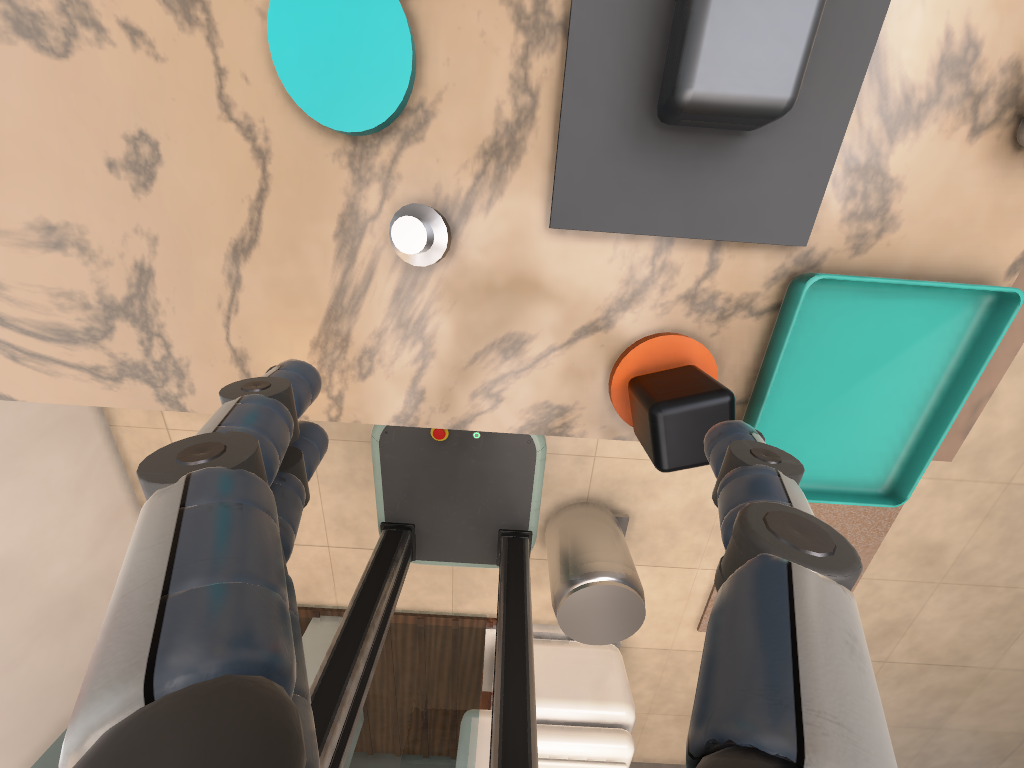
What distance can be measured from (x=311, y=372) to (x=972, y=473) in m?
2.097

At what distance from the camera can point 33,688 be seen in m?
1.098

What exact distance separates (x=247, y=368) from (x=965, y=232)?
1.611ft

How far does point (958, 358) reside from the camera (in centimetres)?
25.5

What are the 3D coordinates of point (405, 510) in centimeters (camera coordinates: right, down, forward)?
(-31.0, 36.8, 105.5)

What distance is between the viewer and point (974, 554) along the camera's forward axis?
143.0 centimetres

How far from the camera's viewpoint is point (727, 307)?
0.248 m

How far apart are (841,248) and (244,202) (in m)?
0.381

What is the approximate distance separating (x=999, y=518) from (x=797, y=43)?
2.189 metres

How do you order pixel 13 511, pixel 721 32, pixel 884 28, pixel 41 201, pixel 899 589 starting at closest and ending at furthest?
pixel 721 32 → pixel 884 28 → pixel 41 201 → pixel 13 511 → pixel 899 589

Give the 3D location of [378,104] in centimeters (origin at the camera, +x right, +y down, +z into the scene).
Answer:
(-7.4, -15.5, 20.1)

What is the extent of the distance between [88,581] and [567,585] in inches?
63.35

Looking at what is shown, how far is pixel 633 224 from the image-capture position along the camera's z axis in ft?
0.728

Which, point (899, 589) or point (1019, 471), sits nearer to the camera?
point (1019, 471)

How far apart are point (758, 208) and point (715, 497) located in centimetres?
19.7

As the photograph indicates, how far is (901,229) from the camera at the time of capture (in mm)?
229

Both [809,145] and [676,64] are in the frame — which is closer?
[676,64]

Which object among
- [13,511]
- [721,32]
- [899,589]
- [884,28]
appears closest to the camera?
[721,32]

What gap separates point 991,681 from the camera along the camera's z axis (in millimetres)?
1718

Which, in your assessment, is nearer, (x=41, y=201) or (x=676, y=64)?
(x=676, y=64)

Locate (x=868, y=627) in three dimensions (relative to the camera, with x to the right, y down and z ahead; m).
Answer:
(1.565, 1.069, 1.591)

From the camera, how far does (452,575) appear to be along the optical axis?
1.504 m

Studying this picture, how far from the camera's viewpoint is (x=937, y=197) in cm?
22.2
